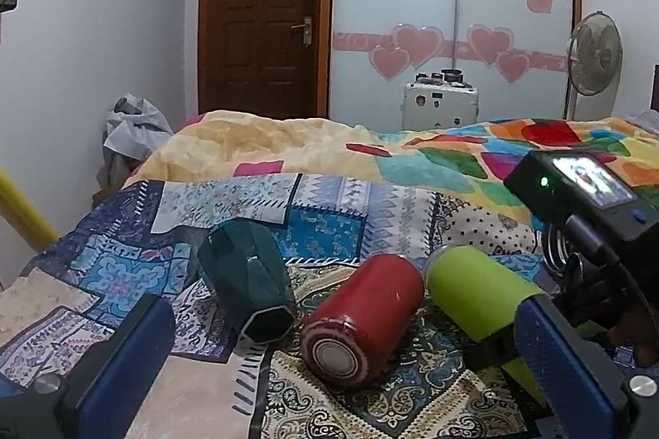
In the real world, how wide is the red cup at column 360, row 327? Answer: To fit around the red cup at column 360, row 327, the fingers should spread 59 millimeters.
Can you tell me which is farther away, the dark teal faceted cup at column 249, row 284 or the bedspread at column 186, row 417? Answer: In this photo, of the dark teal faceted cup at column 249, row 284 and the bedspread at column 186, row 417, the more distant one is the dark teal faceted cup.
